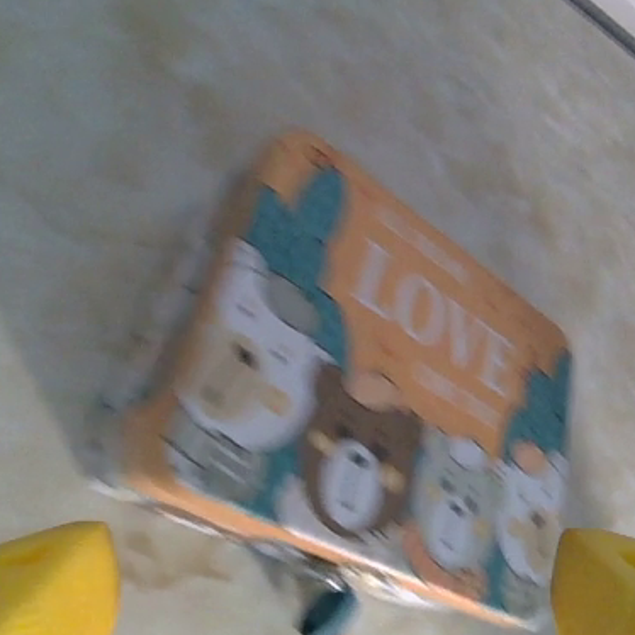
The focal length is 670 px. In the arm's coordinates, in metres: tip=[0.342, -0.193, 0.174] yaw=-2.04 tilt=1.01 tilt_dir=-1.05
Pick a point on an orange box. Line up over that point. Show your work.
Orange box: pixel (354, 404)
Spot straight below the gripper: (2, 548)
Gap right in the picture ~ 0.079 m
Gap up in the picture ~ 0.046 m
Picture right, in the arm's axes = (cos(yaw), sin(yaw)) = (cos(-2.04), sin(-2.04)) = (-0.452, -0.892)
Picture up, in the arm's axes = (-sin(yaw), cos(yaw)) = (0.892, -0.452)
Move = gap right * picture right + gap up * picture up = 0.079 * (-0.452, -0.892) + 0.046 * (0.892, -0.452) = (0.005, -0.091) m
New position = tip + move = (0.342, -0.193) + (0.005, -0.091) = (0.347, -0.284) m
Distance to move = sqrt(0.005**2 + (-0.091)**2) = 0.091 m
Lined up before moving (within 0.02 m)? 0.091 >= 0.02, so no
